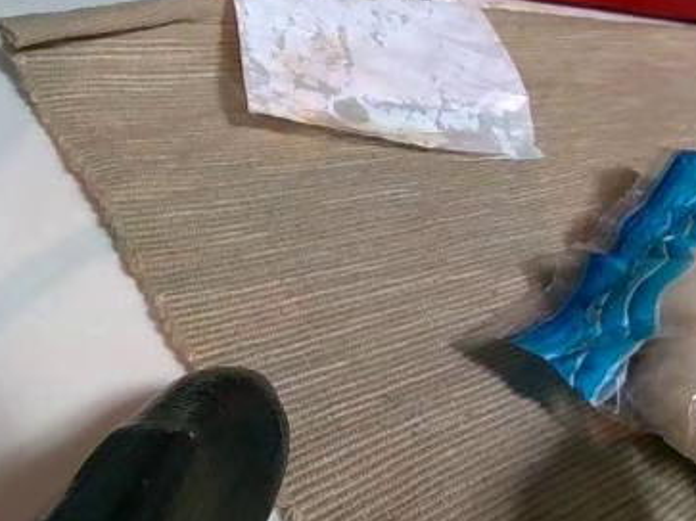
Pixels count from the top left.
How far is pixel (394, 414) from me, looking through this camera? Roughly 12.4 cm.
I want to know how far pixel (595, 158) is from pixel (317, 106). 7.5 cm
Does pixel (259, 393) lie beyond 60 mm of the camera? Yes
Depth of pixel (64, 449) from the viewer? Maybe 11.1 cm.
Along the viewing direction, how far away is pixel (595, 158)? 20.1 cm, roughly.
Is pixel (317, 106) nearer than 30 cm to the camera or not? Yes
